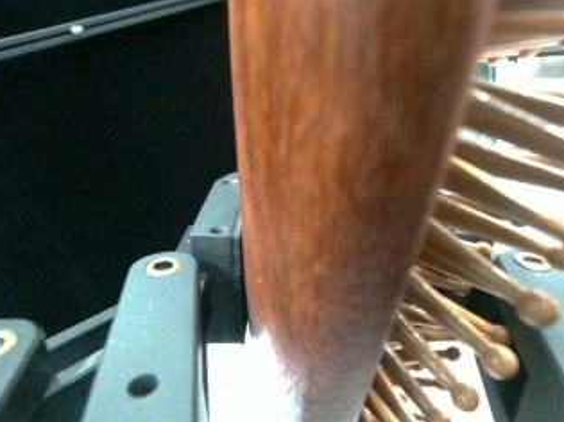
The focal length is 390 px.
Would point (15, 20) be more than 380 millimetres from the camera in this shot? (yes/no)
Yes
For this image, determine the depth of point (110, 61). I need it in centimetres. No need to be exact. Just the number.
106
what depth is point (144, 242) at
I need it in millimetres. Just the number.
1291
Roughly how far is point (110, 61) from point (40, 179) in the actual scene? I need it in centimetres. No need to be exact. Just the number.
38
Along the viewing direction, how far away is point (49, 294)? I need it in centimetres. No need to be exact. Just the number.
120
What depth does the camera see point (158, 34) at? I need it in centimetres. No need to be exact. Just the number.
110
